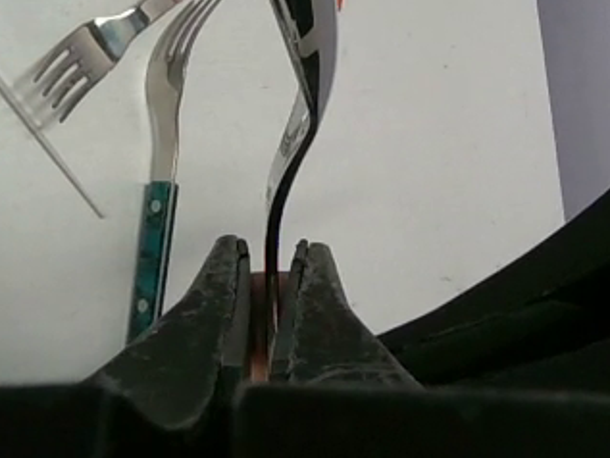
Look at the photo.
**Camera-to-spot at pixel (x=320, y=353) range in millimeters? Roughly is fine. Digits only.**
90

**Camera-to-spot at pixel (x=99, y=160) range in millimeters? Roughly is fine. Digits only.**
339

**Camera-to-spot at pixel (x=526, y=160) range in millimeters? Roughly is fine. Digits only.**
676

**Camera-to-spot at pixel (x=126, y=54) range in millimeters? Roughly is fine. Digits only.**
350

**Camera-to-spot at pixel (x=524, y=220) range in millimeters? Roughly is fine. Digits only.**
670

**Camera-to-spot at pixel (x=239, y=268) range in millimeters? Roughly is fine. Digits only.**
126

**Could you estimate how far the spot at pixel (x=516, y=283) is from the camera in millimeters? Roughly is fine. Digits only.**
165

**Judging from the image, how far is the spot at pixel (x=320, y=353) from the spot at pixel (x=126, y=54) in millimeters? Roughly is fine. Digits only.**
290

